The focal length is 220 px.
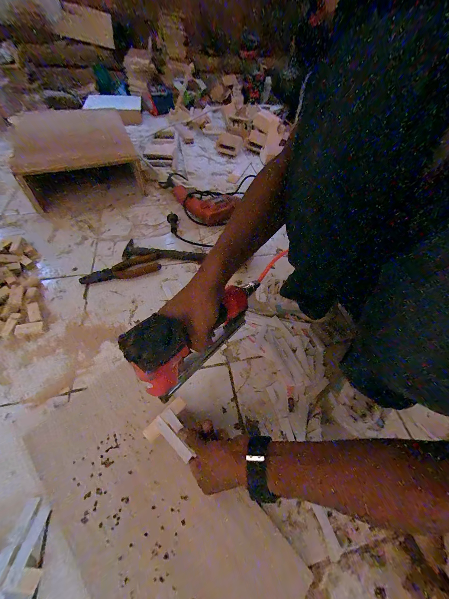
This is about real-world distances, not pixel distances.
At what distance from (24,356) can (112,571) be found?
15.00 inches

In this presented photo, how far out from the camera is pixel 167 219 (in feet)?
2.356

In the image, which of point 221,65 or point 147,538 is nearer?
point 147,538

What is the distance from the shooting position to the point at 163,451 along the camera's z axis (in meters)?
0.353

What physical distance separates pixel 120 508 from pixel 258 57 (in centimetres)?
200.5

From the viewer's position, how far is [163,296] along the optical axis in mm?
544

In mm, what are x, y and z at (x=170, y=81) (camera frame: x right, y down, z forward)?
(-294, -1183, 1207)

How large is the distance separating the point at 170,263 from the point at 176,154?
0.608m

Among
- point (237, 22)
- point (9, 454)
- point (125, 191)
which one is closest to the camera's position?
point (9, 454)

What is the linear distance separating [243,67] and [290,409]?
1.756 m

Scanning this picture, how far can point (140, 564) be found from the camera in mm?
288

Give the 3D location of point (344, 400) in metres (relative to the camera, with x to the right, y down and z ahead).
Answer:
(0.210, 0.177, 0.390)

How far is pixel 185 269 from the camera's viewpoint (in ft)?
1.954

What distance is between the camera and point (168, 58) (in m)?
1.088

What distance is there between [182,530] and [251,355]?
28.5cm

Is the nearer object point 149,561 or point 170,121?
point 149,561

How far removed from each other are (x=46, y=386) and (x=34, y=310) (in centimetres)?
18.0

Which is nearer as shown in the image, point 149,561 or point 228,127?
point 149,561

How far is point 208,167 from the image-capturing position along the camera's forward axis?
0.964m

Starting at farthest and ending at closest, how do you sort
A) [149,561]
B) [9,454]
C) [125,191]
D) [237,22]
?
[237,22] > [125,191] > [9,454] > [149,561]

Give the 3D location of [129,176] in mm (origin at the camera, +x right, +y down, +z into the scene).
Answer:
(-338, -437, 795)

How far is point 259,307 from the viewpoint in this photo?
0.496 m

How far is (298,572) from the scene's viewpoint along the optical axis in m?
0.303
